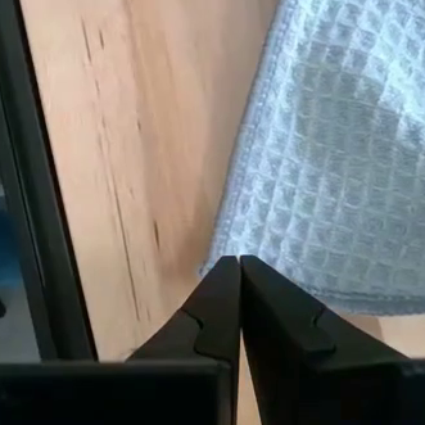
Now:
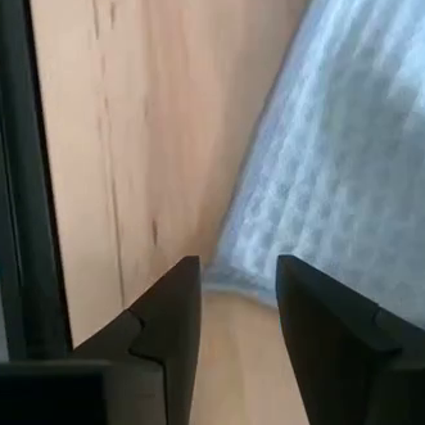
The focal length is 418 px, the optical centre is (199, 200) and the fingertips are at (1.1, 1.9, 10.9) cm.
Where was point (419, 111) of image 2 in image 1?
[384, 105]
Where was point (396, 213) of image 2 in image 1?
[371, 200]
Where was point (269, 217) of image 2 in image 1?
[257, 213]
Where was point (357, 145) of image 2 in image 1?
[331, 141]
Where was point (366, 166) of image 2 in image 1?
[341, 159]
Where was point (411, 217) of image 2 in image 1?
[385, 203]
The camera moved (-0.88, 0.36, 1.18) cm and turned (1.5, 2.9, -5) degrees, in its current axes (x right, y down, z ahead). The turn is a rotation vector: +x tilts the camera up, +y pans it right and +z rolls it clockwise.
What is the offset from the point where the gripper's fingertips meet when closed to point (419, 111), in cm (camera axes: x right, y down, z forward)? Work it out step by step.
Match in image 1: (384, 105)
Lens distortion: small
With the camera's turn undone = (384, 105) rotated by (-1.5, -2.9, 5) degrees = (365, 133)
Parallax in x = 365 − 419 = -54 px
Pixels from centre = 365 − 199 = 166 px
Depth = (focal length × move right − pixels from centre × move ahead) / parallax = (418 × (-0.88) − 166 × 1.18) / (-54) = (-367.84 − 195.88) / (-54) = -563.72 / (-54) = 10.4 cm
Right of the camera = (x − centre x) × depth / focal length = (419 − 199) × 10.4 / 418 = 5.5 cm
Down from the camera = (y − centre y) × depth / focal length = (111 − 200) × 10.4 / 418 = -2.2 cm
Offset = (right, down, depth) − fingertips = (5.5, -2.2, 10.4) − (1.1, 1.9, 10.9) = (4.4, -4.1, -0.5) cm
If I closed now, would that point be between the fingertips? no
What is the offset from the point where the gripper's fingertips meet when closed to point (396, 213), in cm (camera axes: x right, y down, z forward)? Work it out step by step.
Match in image 1: (371, 200)
Lens distortion: small
With the camera's turn undone = (371, 200) rotated by (-1.5, -2.9, 5) degrees = (346, 225)
Parallax in x = 346 − 396 = -50 px
Pixels from centre = 346 − 199 = 147 px
Depth = (focal length × move right − pixels from centre × move ahead) / parallax = (418 × (-0.88) − 147 × 1.18) / (-50) = (-367.84 − 173.46) / (-50) = -541.3 / (-50) = 10.8 cm
Right of the camera = (x − centre x) × depth / focal length = (396 − 199) × 10.8 / 418 = 5.1 cm
Down from the camera = (y − centre y) × depth / focal length = (213 − 200) × 10.8 / 418 = 0.3 cm
Offset = (right, down, depth) − fingertips = (5.1, 0.3, 10.8) − (1.1, 1.9, 10.9) = (4.0, -1.6, -0.1) cm
If I closed now, would that point be between the fingertips? maybe
